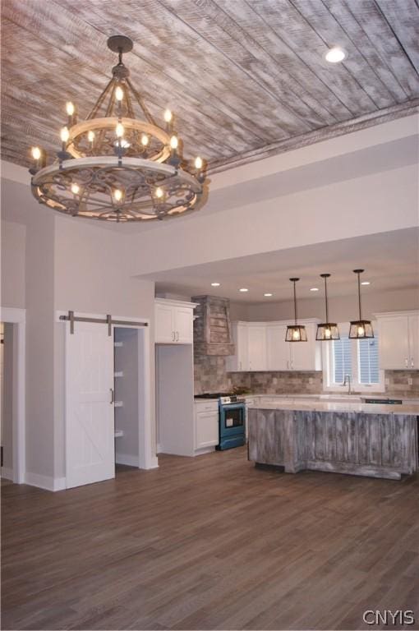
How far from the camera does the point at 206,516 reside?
498cm

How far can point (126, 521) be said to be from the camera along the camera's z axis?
191 inches

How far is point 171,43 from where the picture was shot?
3.37 m

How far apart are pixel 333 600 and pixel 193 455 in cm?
523

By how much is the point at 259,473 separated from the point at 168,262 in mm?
3031

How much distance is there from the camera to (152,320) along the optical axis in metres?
7.52

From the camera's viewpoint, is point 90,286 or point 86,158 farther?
point 90,286

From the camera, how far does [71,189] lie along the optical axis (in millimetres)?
3330

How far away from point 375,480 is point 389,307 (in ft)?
14.2

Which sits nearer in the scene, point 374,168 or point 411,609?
point 411,609

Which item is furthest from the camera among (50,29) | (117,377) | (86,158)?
(117,377)

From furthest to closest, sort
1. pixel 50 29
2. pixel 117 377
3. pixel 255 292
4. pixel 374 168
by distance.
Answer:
pixel 255 292, pixel 117 377, pixel 374 168, pixel 50 29

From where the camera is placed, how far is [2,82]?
3775 millimetres

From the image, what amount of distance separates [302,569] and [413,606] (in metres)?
0.80

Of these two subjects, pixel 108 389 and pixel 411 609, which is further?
pixel 108 389

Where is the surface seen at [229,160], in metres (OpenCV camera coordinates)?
(0.20, -1.54, 5.15)

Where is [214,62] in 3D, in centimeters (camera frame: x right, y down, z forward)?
(4, -175, 358)

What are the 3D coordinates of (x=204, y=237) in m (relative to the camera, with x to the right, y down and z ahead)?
(-0.06, -0.93, 6.23)

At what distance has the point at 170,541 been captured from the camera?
428cm

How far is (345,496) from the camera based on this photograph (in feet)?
18.4

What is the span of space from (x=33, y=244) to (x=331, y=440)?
4600 mm

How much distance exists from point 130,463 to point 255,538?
3.55 meters

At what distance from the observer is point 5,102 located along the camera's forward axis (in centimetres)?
404
